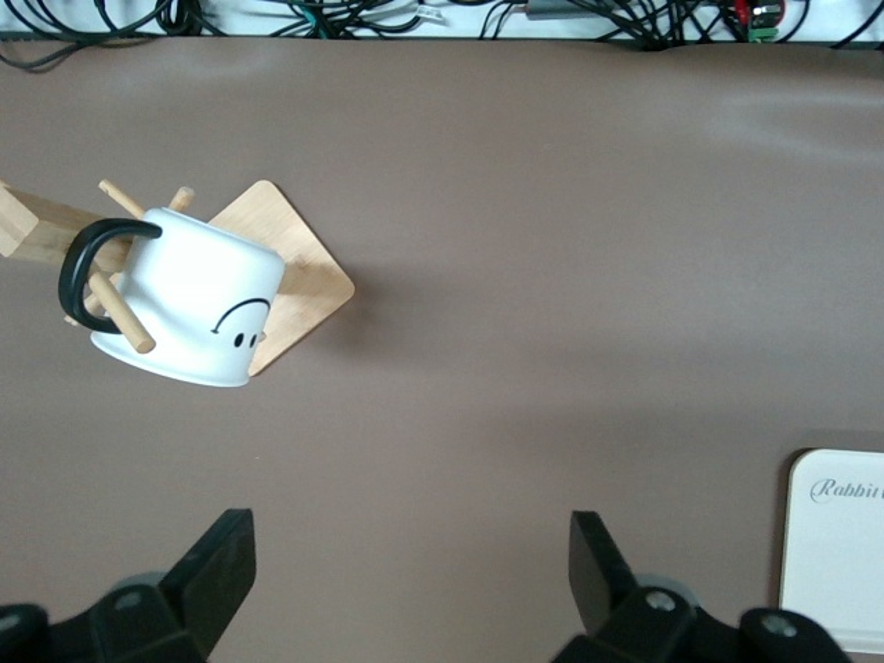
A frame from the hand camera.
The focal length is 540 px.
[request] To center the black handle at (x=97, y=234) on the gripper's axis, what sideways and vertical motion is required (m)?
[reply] left 0.169 m, up 0.105 m
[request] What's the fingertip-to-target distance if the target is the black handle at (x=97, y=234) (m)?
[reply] approximately 0.231 m
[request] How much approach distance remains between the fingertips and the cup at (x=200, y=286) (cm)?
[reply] approximately 14.7 cm
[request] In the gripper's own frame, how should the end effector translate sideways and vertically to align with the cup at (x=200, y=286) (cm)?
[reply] left 13.0 cm, up 7.9 cm
